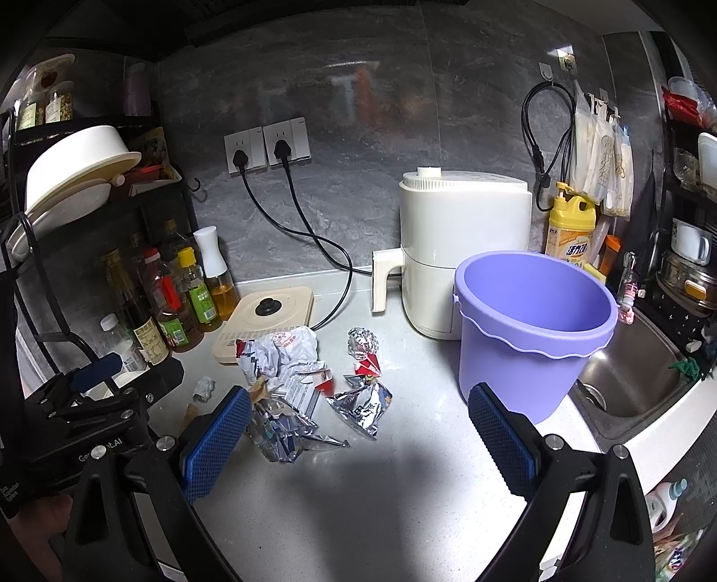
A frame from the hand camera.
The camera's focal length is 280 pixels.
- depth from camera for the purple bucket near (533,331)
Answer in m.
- Roughly 0.19 m.
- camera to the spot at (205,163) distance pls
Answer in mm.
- Roughly 467 mm.
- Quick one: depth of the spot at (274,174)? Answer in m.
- Close to 0.50 m.
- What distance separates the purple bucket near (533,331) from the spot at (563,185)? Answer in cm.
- About 50 cm apart.
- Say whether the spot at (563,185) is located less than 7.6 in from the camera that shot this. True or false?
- False.
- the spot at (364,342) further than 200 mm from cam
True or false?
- True.
